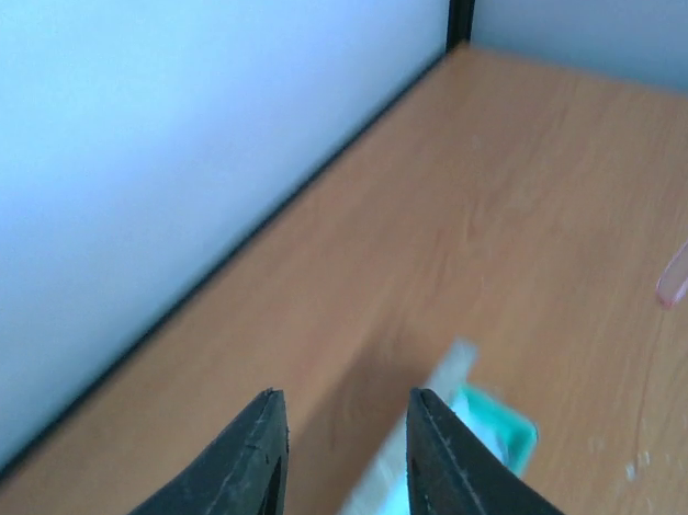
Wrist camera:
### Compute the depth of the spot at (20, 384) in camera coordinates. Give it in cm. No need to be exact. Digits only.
34

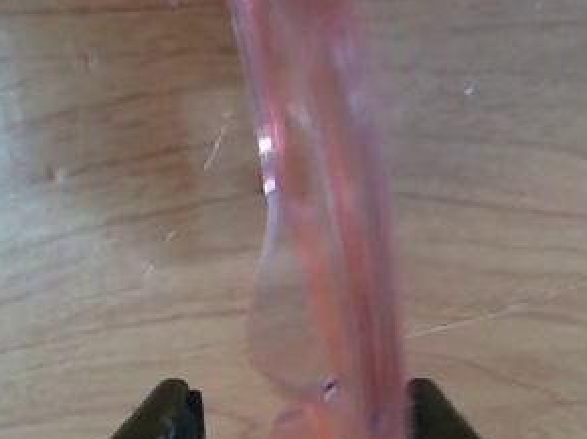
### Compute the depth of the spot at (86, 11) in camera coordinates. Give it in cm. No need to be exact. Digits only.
9

